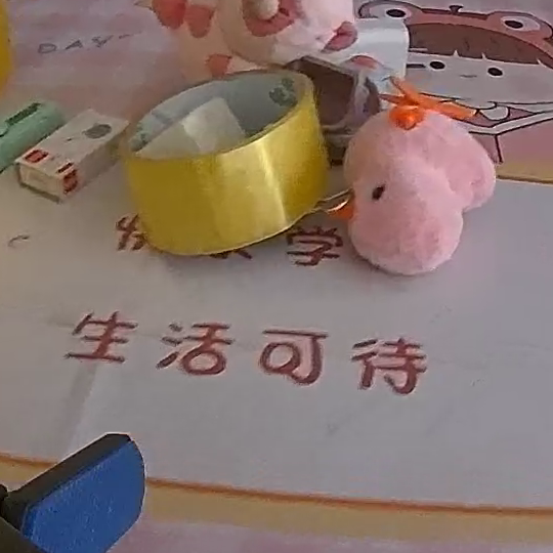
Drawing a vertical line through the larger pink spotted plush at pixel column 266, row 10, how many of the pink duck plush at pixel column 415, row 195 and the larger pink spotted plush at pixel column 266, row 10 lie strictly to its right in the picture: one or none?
one
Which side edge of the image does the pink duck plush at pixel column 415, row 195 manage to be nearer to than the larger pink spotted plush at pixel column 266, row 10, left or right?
right
